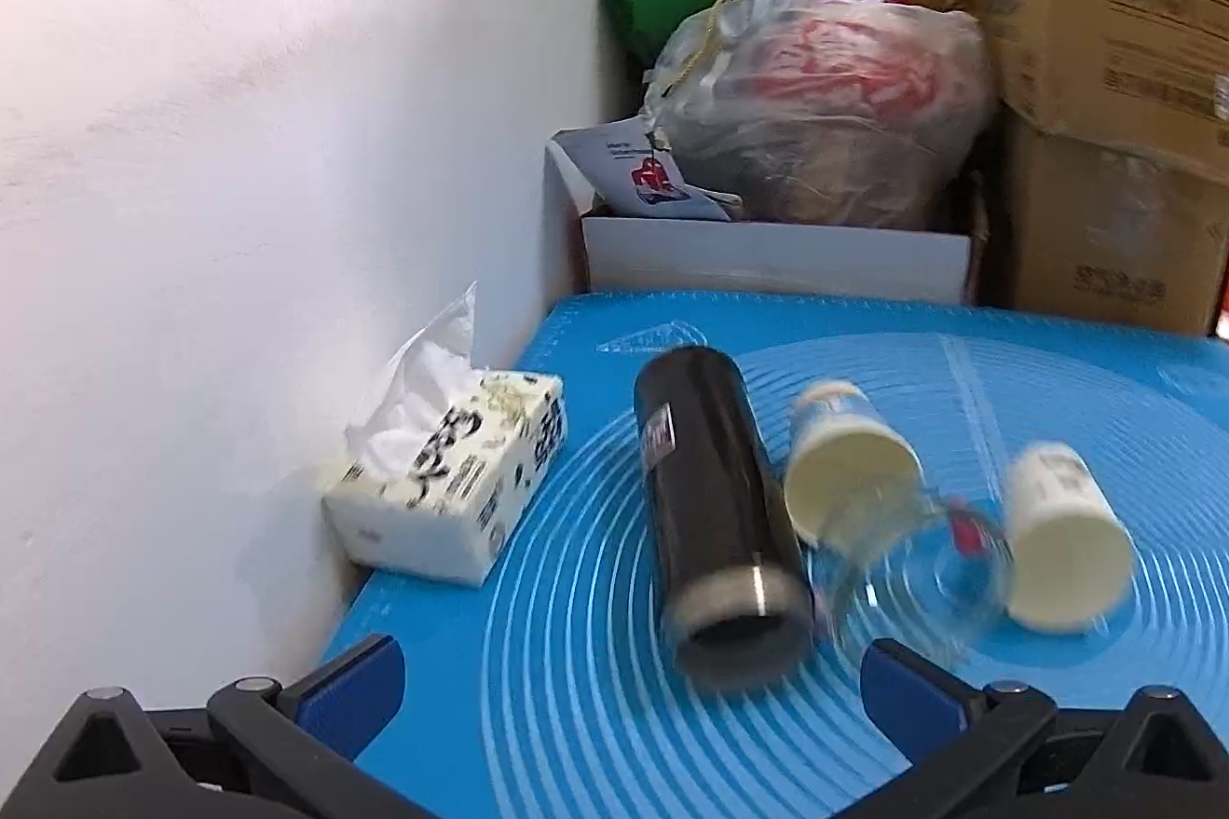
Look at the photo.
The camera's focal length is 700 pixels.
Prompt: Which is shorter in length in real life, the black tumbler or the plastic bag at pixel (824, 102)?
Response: the black tumbler

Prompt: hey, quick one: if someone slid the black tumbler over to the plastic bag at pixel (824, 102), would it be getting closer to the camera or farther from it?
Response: farther

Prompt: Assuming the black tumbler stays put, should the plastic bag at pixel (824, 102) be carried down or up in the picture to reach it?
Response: down

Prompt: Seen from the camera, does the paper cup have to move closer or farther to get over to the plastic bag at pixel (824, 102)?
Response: farther

